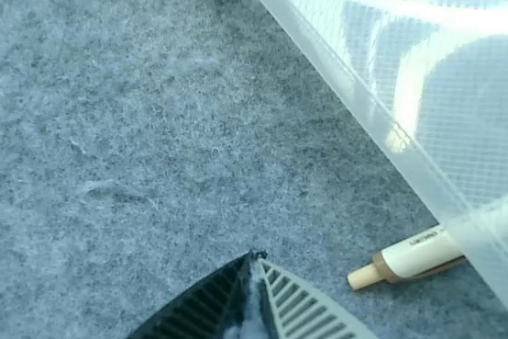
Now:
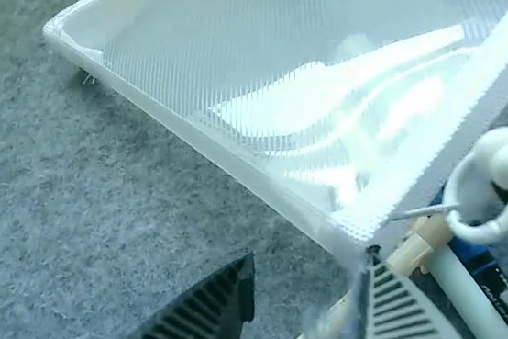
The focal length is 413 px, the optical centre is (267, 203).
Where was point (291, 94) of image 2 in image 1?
out of view
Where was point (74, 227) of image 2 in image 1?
[109, 38]
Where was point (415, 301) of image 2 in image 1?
on the gripper
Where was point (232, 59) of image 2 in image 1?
out of view
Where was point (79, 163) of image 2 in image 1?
out of view
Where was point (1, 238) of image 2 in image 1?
[12, 32]
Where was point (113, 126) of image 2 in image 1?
out of view
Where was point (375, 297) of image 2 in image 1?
on the gripper
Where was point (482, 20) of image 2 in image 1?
out of view
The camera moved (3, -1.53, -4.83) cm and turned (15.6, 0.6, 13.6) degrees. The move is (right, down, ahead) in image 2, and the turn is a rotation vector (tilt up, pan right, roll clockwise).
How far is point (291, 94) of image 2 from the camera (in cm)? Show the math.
Match in image 1: out of view, so can't triangulate
Depth by eye ≈ 21.1 cm
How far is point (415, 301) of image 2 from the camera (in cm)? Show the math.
Match in image 1: it moves with the camera, so can't triangulate
Depth by eye ≈ 10.5 cm
